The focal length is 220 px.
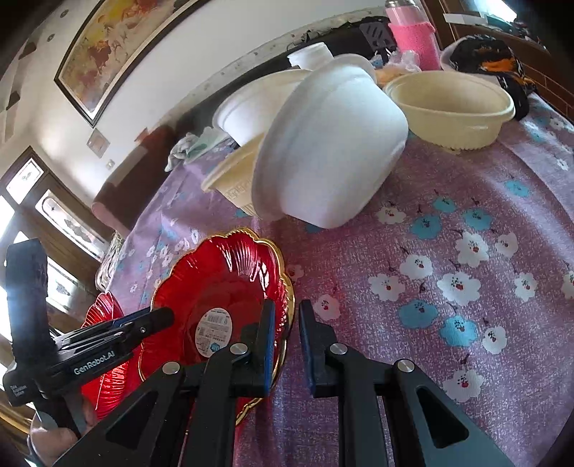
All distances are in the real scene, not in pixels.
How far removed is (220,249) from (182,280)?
5.1cm

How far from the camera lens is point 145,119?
1501mm

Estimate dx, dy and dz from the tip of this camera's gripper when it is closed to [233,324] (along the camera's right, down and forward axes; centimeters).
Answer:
(-3.9, 2.2, 2.8)

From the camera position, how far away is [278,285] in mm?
132

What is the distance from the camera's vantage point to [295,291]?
15.4 centimetres

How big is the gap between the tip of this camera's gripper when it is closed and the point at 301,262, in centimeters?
4.6

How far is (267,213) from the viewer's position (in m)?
0.132

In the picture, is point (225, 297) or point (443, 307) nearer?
point (443, 307)

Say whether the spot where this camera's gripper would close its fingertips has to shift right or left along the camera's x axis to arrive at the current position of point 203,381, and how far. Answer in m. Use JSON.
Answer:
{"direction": "left", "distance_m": 0.026}

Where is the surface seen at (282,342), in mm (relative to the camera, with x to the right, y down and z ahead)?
(0, 50, 110)

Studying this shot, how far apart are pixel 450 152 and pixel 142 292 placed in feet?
1.347

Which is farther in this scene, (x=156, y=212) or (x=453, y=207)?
(x=156, y=212)

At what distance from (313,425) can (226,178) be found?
0.502 ft

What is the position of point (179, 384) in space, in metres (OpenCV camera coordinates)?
(-0.035, 0.045, 0.057)

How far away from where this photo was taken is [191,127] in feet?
4.623

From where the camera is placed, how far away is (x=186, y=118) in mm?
1394

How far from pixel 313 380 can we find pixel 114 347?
12.2 cm

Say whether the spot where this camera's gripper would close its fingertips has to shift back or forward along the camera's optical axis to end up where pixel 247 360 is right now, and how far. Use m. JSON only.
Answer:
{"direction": "back", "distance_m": 0.056}

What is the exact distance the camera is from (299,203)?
4.54 inches

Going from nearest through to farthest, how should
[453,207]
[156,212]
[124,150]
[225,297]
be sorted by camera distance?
[453,207]
[225,297]
[156,212]
[124,150]

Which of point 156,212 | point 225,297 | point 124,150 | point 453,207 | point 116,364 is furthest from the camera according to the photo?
point 124,150

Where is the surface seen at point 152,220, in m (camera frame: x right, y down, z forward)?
(-0.288, -0.061, 0.420)

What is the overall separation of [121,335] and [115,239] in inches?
113.03

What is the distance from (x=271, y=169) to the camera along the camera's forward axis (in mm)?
99

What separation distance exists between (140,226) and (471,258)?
556 millimetres

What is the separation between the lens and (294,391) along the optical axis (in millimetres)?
111

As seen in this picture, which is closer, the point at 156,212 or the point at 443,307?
the point at 443,307
